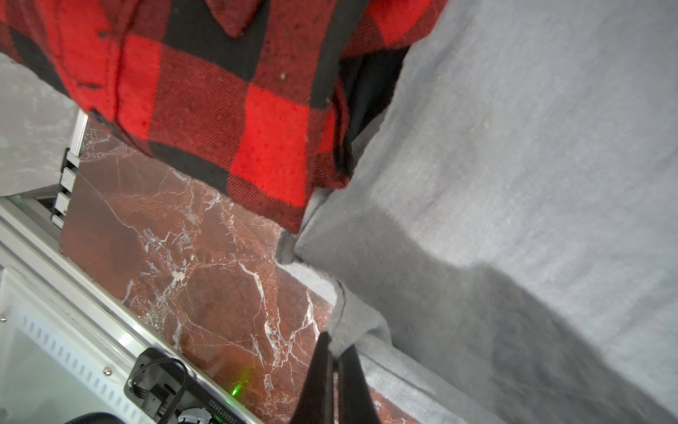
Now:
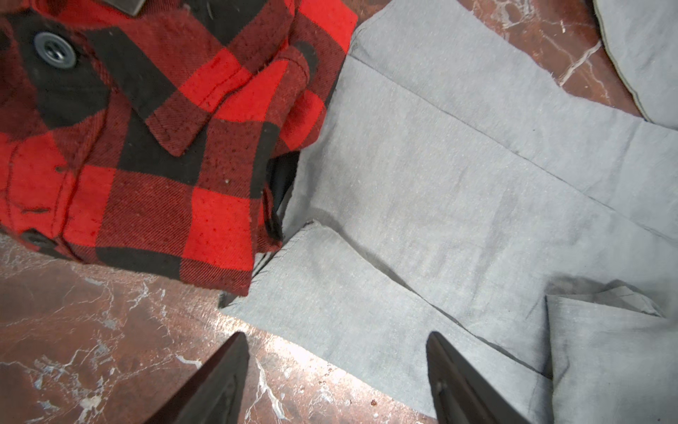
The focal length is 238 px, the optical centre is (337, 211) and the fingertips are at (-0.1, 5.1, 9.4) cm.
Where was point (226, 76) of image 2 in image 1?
out of view
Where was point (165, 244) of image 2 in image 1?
[213, 152]
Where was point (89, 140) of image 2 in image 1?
[131, 1]
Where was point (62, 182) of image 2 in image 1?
[107, 53]
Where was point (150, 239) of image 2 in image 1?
[199, 143]
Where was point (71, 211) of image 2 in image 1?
[121, 92]
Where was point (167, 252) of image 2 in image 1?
[215, 162]
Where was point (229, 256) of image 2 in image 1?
[278, 183]
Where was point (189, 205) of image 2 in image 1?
[243, 109]
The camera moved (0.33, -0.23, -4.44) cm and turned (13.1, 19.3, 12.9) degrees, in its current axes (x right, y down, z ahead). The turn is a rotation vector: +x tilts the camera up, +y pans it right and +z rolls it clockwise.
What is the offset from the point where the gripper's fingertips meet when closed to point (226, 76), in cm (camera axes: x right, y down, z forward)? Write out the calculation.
Match in image 1: out of view, so can't triangulate
Depth by eye ≈ 13.7 cm
Right of the camera ≈ -6.4 cm
Down from the camera ≈ -7.3 cm
From the fingertips = (right, down, depth) - fingertips = (-6.4, -7.3, 13.7) - (-0.1, 5.1, 9.4) = (-6.3, -12.4, 4.3) cm
Between the fingers? no
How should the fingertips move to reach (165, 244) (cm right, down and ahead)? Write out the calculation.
Match in image 1: (213, 152)
Lens distortion: small
Without the rotation = (213, 152) rotated by (-13.1, -19.3, -12.9) degrees = (81, 246)
Shift in x = 81 - 165 = -84 px
Pixels from centre = 81 - 337 = -256 px
Depth = (focal length · move right - pixels from centre · move ahead) / shift = (238 · 0.33 - (-256) · (-4.44)) / (-84) = (78.54 - 1136.64) / (-84) = -1058.1 / (-84) = 12.6 cm
Right of the camera = (x - centre x) · depth / focal length = (165 - 337) · 12.6 / 238 = -9.1 cm
Down from the camera = (y - centre y) · depth / focal length = (244 - 211) · 12.6 / 238 = 1.7 cm
From the fingertips = (right, down, depth) - fingertips = (-9.1, 1.7, 12.6) - (-0.1, 5.1, 9.4) = (-9.0, -3.4, 3.2) cm
Between the fingers? no
